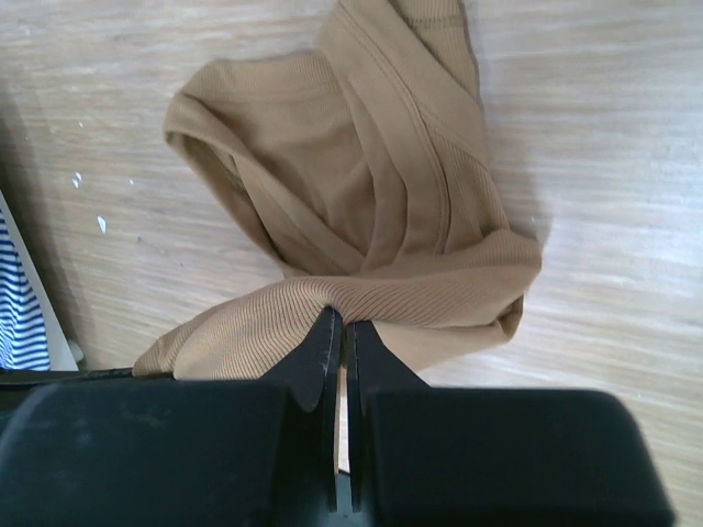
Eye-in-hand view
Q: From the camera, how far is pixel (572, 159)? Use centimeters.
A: Around 20.8 cm.
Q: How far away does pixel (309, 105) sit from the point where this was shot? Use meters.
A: Around 0.249 m.
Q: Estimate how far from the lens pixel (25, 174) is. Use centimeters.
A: Around 40.5 cm.
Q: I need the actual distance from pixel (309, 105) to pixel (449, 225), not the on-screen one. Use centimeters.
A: Around 10.6 cm.
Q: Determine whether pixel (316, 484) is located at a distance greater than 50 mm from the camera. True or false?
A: True.
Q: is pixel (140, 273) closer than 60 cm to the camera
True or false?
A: True.
